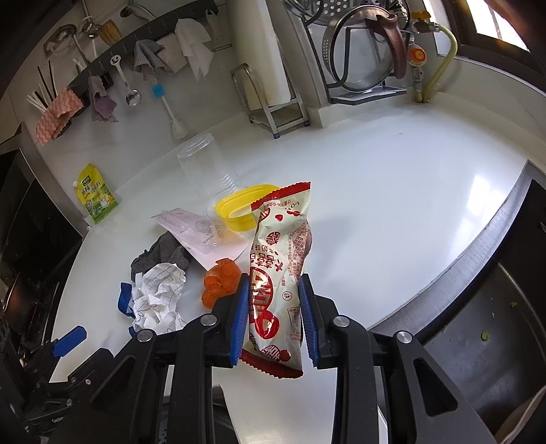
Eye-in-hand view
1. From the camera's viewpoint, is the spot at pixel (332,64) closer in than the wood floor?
Not in the image.
